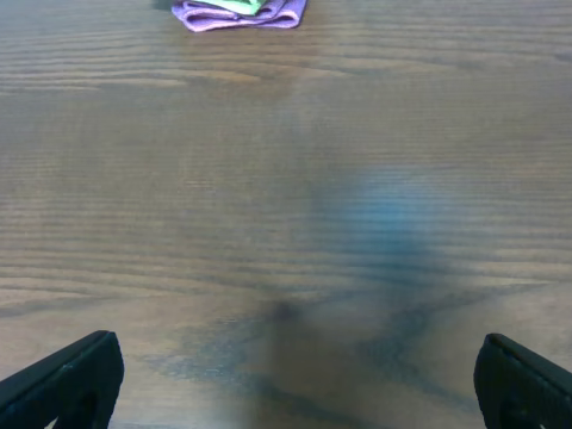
EE vertical move in image to aim at the purple cloth located at (213, 19):
Up
jaw tips to the purple cloth located at (213, 19) forward along the gripper's pointing direction:
31.2 cm
the purple cloth located at (213, 19) lateral offset from the jaws:
Left by 7.2 cm
